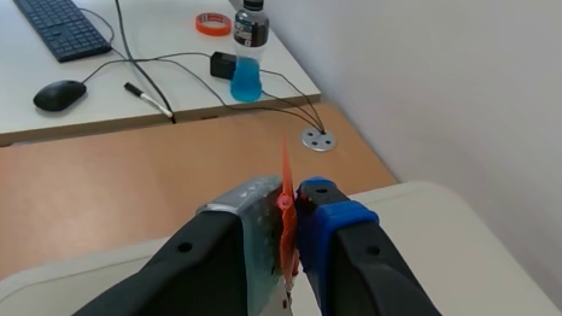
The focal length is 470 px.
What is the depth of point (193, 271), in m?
0.08
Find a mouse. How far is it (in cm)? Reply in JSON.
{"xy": [59, 95], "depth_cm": 89.8}
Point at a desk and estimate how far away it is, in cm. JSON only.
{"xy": [18, 77], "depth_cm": 94.2}
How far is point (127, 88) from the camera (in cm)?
98.2
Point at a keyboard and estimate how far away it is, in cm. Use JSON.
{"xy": [57, 11], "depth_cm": 112.1}
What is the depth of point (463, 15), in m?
0.73
